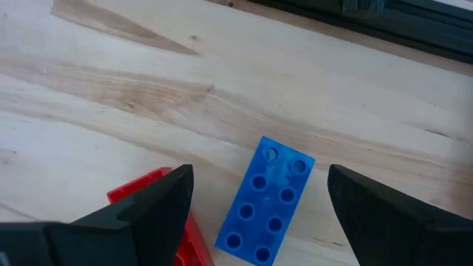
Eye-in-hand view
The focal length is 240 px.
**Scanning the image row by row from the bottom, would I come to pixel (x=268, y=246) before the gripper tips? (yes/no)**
Yes.

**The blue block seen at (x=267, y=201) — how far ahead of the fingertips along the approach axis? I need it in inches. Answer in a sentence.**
Looking down the gripper's axis, the fingertips are behind the blue block seen at (x=267, y=201) by 0.5 inches.

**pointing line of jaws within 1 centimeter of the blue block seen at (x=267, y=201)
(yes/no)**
No.

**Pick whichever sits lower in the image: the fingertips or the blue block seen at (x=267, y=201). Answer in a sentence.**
The blue block seen at (x=267, y=201) is lower in the image.

